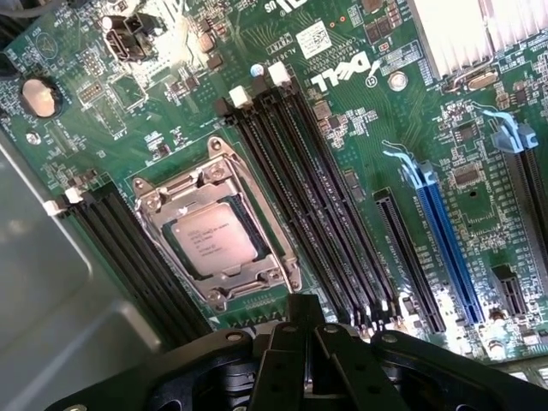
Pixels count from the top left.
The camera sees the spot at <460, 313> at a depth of 7.5 inches.
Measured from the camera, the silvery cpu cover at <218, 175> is 7.0 inches away.
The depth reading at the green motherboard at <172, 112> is 6.9 inches.
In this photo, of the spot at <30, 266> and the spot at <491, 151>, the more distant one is the spot at <30, 266>.
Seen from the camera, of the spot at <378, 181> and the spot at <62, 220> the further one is the spot at <62, 220>.
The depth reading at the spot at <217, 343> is 3.9 inches.
